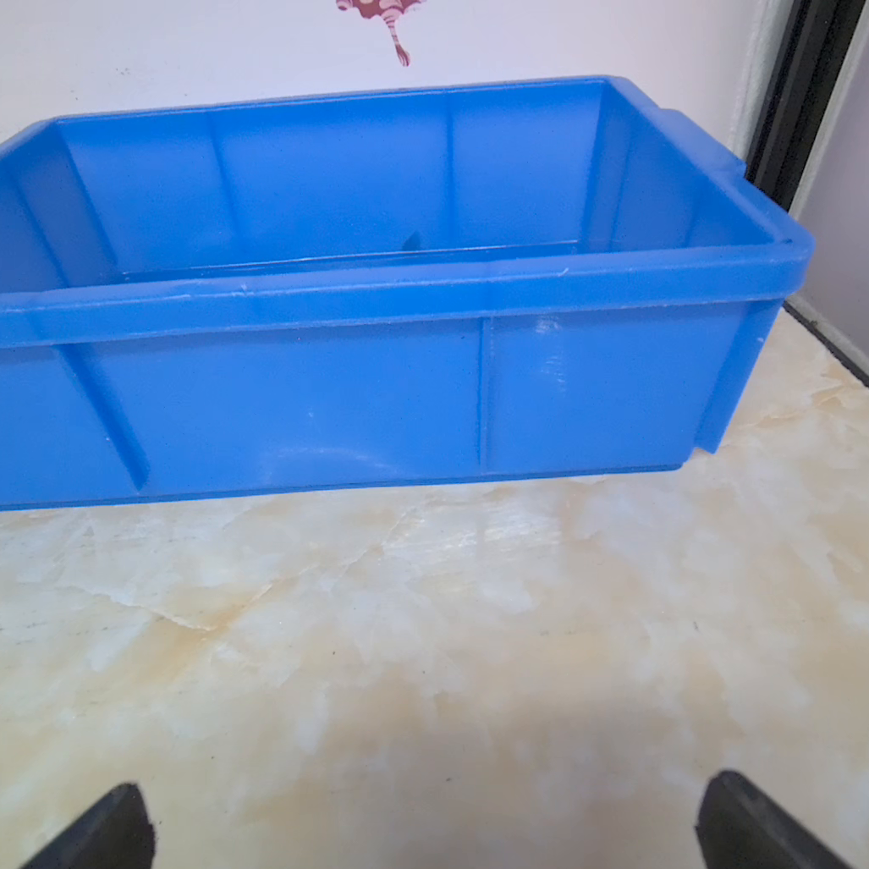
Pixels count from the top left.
fingertips to the blue plastic bin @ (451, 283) along approach axis: 0.127 m.
vertical gripper jog to the blue plastic bin in wrist frame: 0.059 m up.
fingertip-to-blue plastic bin lateral offset: 0.010 m right.
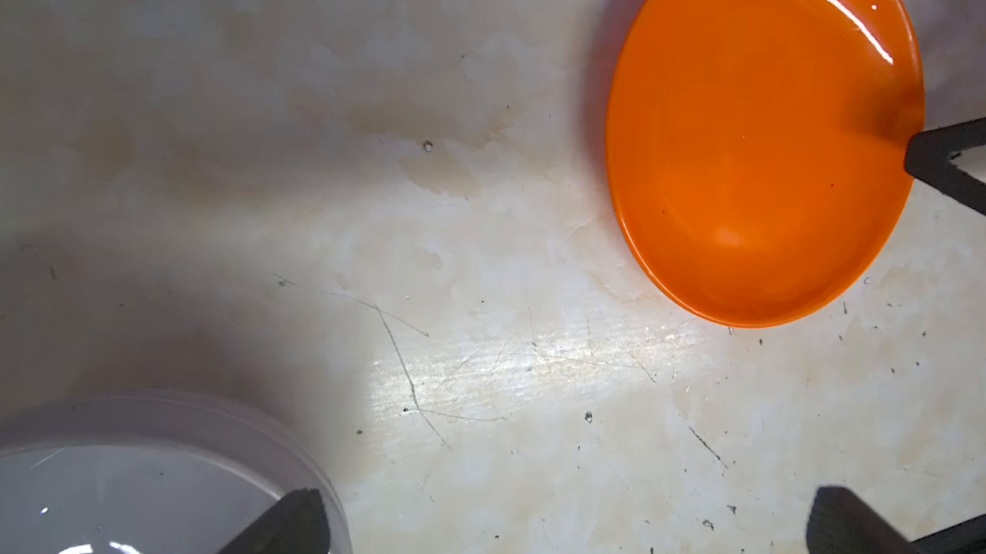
fingertips to the plate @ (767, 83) along approach axis: 0.161 m.
vertical gripper jog to the plate in wrist frame: 0.043 m up.
fingertip-to-plate lateral offset: 0.092 m right.
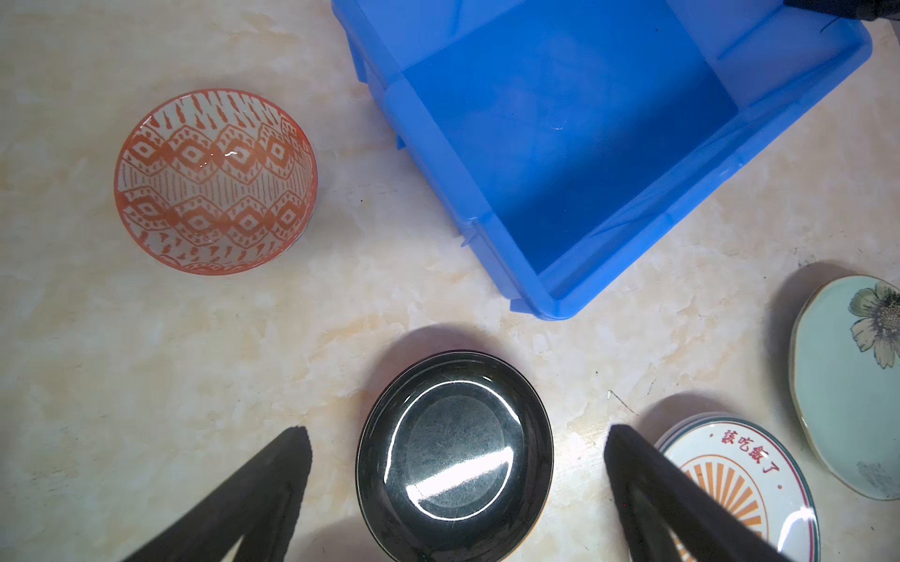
fingertips to the black plate @ (454, 455) along approach axis: 0.100 m.
vertical gripper jog to the white sunburst plate @ (729, 455) in wrist frame: 0.185 m down.
fingertip-to-orange-patterned bowl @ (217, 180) lateral offset: 0.178 m left.
